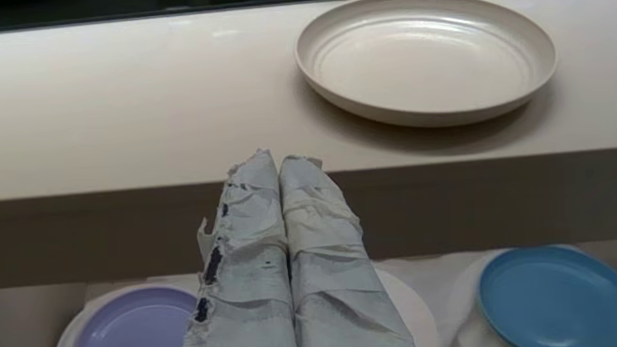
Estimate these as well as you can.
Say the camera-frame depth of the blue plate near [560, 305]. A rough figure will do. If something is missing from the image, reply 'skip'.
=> The blue plate near [560, 305] sits about 85cm away.
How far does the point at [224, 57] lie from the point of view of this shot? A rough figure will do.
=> The depth is 55cm.
